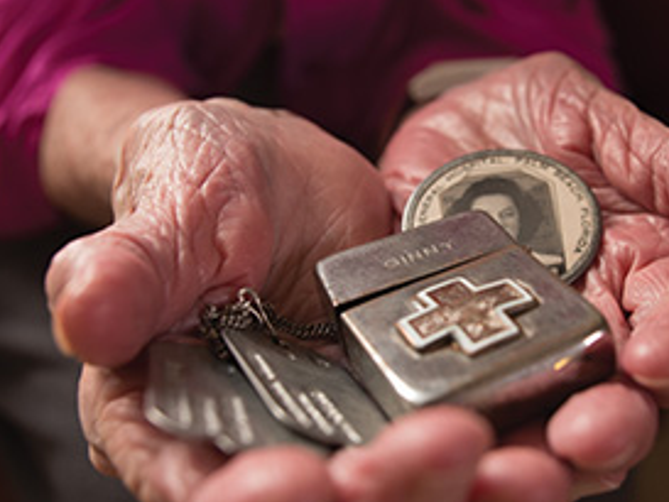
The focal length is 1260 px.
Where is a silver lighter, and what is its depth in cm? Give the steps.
Location: (464, 322)
Opposite edges: (319, 282), (613, 363)
Apparent size = √((613 - 319)² + (363 - 282)²) = 305 px
Actual size ≈ 5.6 cm
Distance = focal length × actual size / apparent size = 1260 × 5.6 / 305 = 23.1 cm
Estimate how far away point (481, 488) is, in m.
0.21
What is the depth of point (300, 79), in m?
0.35
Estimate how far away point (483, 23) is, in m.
0.34
